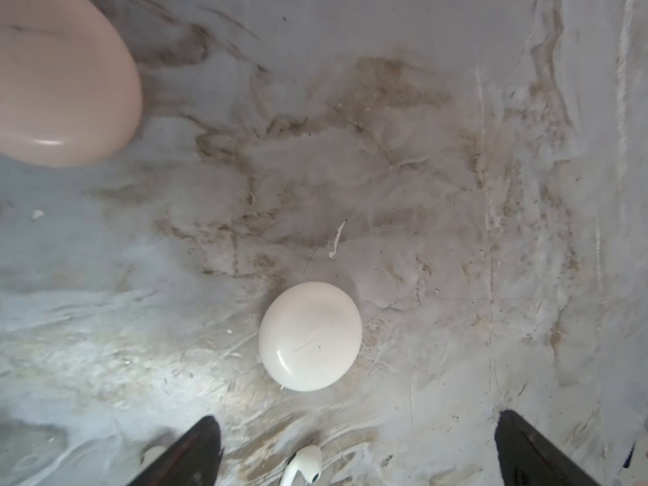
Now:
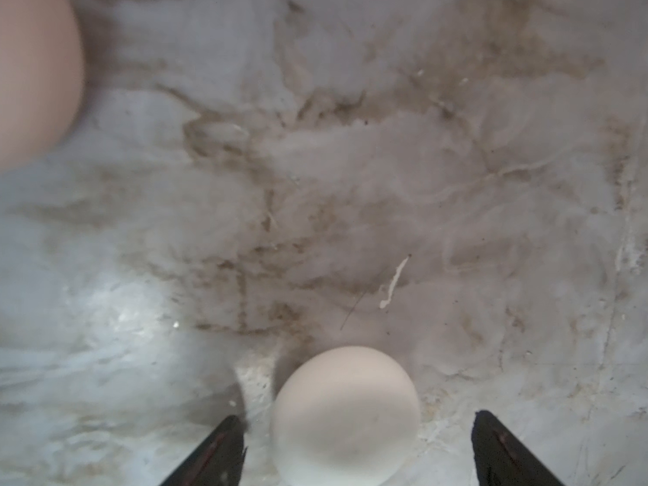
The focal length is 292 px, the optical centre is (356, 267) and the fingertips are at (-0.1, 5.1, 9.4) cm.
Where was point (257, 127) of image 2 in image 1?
[241, 138]
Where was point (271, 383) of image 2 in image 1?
[256, 315]
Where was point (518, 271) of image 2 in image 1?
[420, 230]
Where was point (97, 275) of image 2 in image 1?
[137, 235]
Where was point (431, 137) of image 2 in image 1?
[351, 143]
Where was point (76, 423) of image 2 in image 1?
[116, 349]
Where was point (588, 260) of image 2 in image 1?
[466, 222]
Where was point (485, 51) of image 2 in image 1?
[378, 92]
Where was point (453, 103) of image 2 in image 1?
[362, 122]
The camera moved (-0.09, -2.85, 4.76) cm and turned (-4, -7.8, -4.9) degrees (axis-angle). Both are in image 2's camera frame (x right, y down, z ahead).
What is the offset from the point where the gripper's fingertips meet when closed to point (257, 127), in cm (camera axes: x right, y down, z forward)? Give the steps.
In image 1: (241, 138)
Lens distortion: small
Without the rotation = (241, 138) rotated by (4, 7.8, 4.9) degrees = (294, 111)
Shift in x = 294 - 257 = 37 px
Pixels from centre = 294 - 356 = -62 px
Depth = (focal length * move right - pixels from centre * move ahead) / shift = (292 * (-0.09) - (-62) * 4.76) / 37 = (-26.28 - (-295.12)) / 37 = 268.84 / 37 = 7.3 cm
Right of the camera: about -2.5 cm
Down from the camera: about -3.3 cm
From the fingertips = (right, down, depth) - fingertips = (-2.5, -3.3, 7.3) - (-0.1, 5.1, 9.4) = (-2.4, -8.4, -2.1) cm
Between the fingers? no
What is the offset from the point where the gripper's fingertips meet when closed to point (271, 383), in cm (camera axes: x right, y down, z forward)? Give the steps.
In image 1: (256, 315)
Lens distortion: small
Without the rotation = (256, 315) rotated by (4, 7.8, 4.9) degrees = (297, 286)
Shift in y = 286 - 383 = -97 px
Pixels from centre = 286 - 267 = 19 px
Depth = (focal length * move down - pixels from centre * move ahead) / shift = (292 * (-2.85) - 19 * 4.76) / (-97) = (-832.2 - 90.44) / (-97) = -922.64 / (-97) = 9.5 cm
Right of the camera: about -2.8 cm
Down from the camera: about 3.5 cm
From the fingertips = (right, down, depth) - fingertips = (-2.8, 3.5, 9.5) - (-0.1, 5.1, 9.4) = (-2.7, -1.6, 0.1) cm
Between the fingers? maybe
